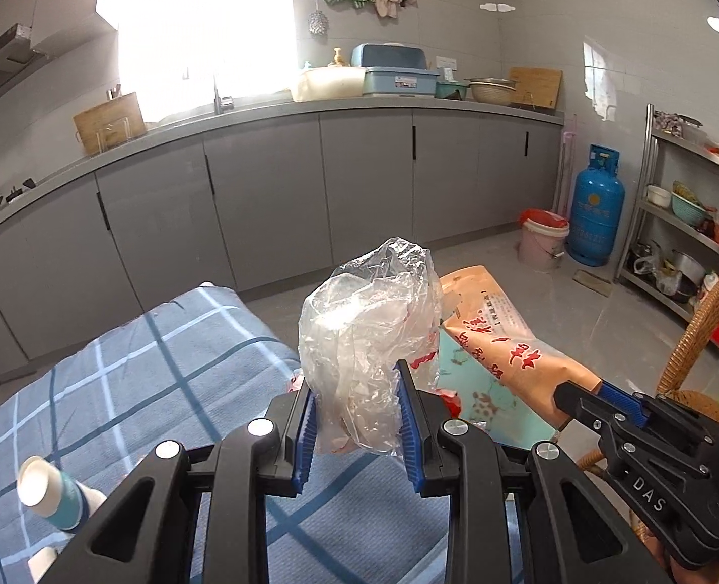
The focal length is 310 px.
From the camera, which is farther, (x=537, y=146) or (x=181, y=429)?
(x=537, y=146)

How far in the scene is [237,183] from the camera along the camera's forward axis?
99.2cm

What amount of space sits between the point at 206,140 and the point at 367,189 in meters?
0.659

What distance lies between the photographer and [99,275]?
0.884 meters

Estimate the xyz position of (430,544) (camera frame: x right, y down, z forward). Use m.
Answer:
(0.051, 0.179, 0.163)

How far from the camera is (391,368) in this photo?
99 millimetres

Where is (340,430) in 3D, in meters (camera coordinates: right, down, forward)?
(-0.006, 0.046, 0.095)

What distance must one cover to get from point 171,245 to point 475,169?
1.398m

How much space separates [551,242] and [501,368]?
1.373 meters

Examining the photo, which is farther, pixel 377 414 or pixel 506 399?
pixel 506 399

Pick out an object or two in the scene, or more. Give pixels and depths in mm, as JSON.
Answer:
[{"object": "blue checked cloth", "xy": [164, 375], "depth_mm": 315}]

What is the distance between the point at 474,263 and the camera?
1.456 metres

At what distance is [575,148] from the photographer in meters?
1.442

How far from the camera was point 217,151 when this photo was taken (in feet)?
2.959

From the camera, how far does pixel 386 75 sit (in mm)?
1193

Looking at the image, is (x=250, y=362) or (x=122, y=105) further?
(x=122, y=105)

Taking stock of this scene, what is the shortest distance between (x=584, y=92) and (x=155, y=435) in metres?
2.301

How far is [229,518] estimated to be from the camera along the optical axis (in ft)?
0.139
